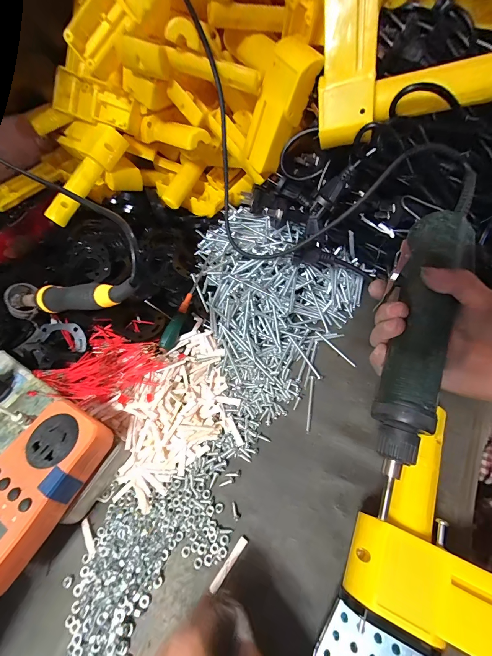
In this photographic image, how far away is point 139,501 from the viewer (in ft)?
0.84

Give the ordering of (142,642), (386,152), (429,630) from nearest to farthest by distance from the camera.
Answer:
(429,630) < (142,642) < (386,152)

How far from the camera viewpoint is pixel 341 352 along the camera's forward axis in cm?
32.1

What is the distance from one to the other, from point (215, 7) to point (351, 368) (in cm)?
41.3

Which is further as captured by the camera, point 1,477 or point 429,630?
point 1,477

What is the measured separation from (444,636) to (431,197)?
351 mm

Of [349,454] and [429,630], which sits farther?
[349,454]

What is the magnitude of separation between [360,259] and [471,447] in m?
0.24

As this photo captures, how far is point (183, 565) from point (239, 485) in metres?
0.07

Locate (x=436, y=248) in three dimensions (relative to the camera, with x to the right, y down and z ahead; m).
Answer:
(0.160, -0.066, 0.240)

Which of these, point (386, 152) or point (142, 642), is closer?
point (142, 642)

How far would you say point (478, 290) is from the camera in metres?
0.21

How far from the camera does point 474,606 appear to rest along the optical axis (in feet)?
0.55

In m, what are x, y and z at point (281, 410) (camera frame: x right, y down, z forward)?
(0.036, 0.084, 0.291)

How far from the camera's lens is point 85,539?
246 mm

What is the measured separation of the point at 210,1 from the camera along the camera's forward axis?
12.13 inches

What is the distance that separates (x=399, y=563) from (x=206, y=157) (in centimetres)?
50.9

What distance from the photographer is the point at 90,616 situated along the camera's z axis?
216 millimetres

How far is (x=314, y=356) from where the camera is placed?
32.7 centimetres

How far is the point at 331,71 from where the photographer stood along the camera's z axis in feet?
0.90

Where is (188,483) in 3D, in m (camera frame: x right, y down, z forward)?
(-0.053, 0.142, 0.262)

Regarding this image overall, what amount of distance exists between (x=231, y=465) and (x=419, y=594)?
0.15 meters

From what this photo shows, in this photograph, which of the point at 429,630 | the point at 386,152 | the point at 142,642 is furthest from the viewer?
the point at 386,152
